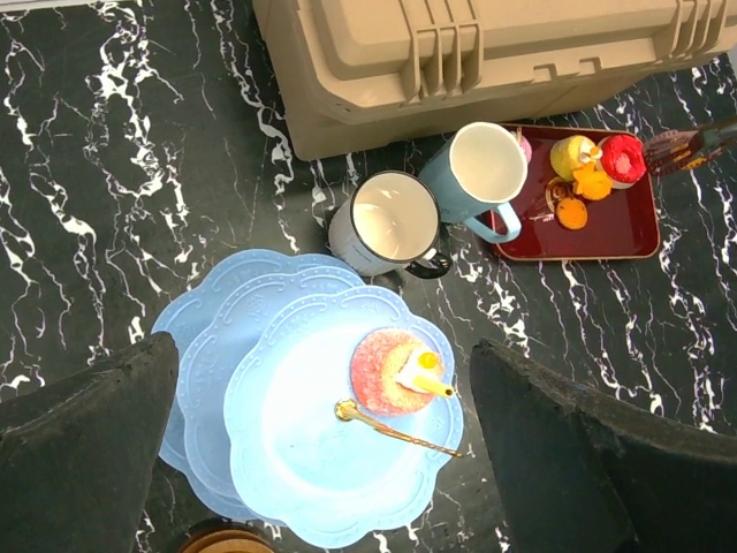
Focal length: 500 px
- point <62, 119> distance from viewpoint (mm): 471
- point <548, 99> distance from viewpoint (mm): 578
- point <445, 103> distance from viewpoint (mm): 417
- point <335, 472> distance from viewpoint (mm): 299
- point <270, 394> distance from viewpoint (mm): 284
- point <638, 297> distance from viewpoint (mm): 661
